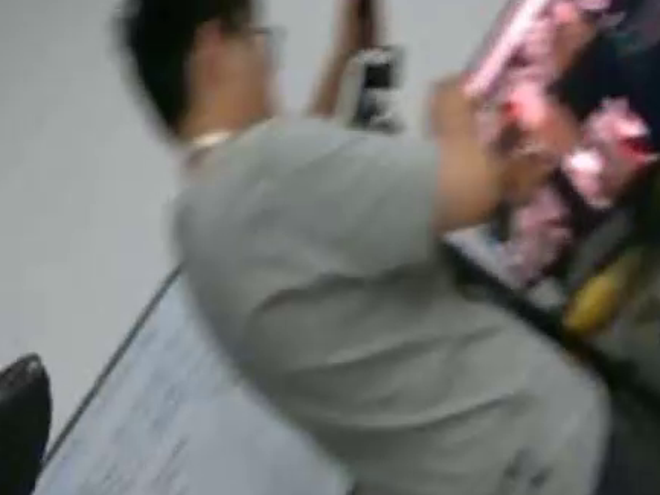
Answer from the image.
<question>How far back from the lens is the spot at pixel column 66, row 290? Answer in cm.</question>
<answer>Roughly 279.5cm.</answer>
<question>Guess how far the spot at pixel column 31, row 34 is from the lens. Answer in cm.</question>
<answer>Roughly 313.6cm.</answer>
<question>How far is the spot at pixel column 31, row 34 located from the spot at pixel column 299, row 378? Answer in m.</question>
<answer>Roughly 2.584m.</answer>
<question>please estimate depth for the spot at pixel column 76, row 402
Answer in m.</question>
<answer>Roughly 2.647m.</answer>
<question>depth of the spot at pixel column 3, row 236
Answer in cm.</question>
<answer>Roughly 278.7cm.</answer>
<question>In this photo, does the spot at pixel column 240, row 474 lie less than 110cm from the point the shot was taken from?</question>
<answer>Nope.</answer>
